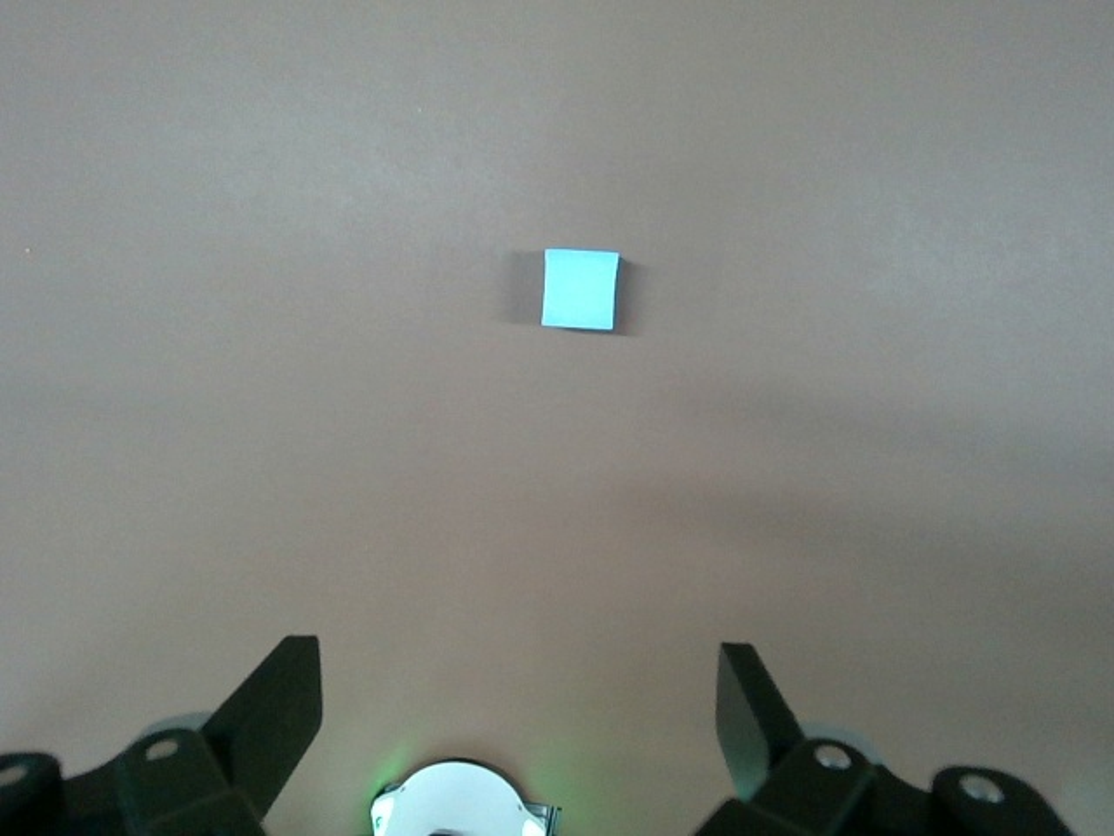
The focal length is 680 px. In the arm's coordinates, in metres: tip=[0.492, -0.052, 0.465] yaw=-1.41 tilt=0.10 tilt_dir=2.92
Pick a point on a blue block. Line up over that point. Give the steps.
Blue block: pixel (582, 277)
Going straight down, the gripper lands at: (570, 400)
Gap right in the image ≈ 0.013 m
Gap up in the image ≈ 0.108 m
Image right, in the arm's axes = (cos(yaw), sin(yaw)) = (cos(-1.41), sin(-1.41)) = (0.160, -0.987)
Image up, in the arm's axes = (-sin(yaw), cos(yaw)) = (0.987, 0.160)
Move = gap right * image right + gap up * image up = 0.013 * (0.160, -0.987) + 0.108 * (0.987, 0.160) = (0.109, 0.004) m
New position = tip + move = (0.492, -0.052) + (0.109, 0.004) = (0.601, -0.048) m
Length of the move = sqrt(0.109^2 + 0.004^2) = 0.109 m
Lined up to begin with (within 0.02 m)? 0.109 >= 0.02, so no
